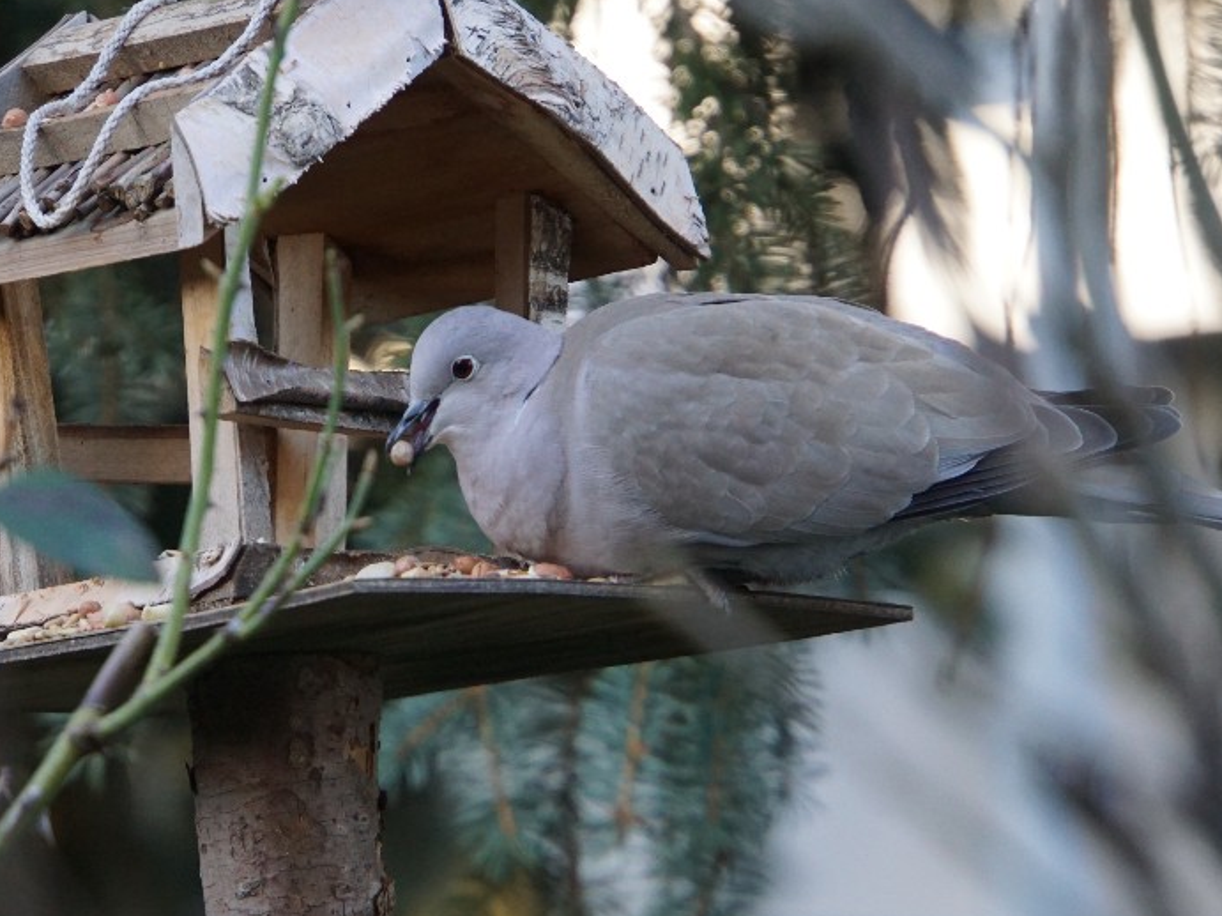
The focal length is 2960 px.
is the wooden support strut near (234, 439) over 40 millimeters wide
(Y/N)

N

